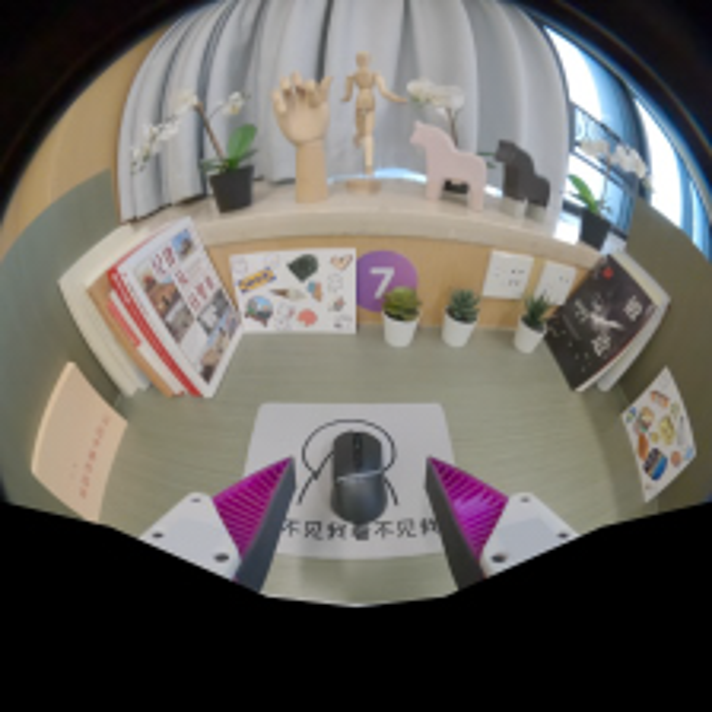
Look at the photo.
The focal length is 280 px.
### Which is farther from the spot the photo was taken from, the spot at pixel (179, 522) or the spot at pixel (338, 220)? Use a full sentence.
Ranking the spot at pixel (179, 522) and the spot at pixel (338, 220) by depth, the farther comes out as the spot at pixel (338, 220).

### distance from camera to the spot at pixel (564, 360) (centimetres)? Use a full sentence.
The camera sees the spot at pixel (564, 360) at a depth of 41.4 cm.

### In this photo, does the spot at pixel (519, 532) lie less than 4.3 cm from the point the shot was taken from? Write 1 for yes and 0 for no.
0

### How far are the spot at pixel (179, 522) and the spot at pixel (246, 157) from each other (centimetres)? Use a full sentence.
The spot at pixel (246, 157) lies at a distance from the spot at pixel (179, 522) of about 51.4 cm.

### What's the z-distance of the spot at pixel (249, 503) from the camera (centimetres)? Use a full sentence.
In camera coordinates, the spot at pixel (249, 503) has a depth of 10.2 cm.

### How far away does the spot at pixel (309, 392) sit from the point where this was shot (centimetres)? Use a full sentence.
From the lens, the spot at pixel (309, 392) is about 39.2 cm away.

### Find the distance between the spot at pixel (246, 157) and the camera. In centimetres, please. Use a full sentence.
The distance between the lens and the spot at pixel (246, 157) is 36.1 cm.

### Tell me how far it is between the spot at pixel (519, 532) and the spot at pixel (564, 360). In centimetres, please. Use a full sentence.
The straight-line distance between the spot at pixel (519, 532) and the spot at pixel (564, 360) is 48.3 cm.

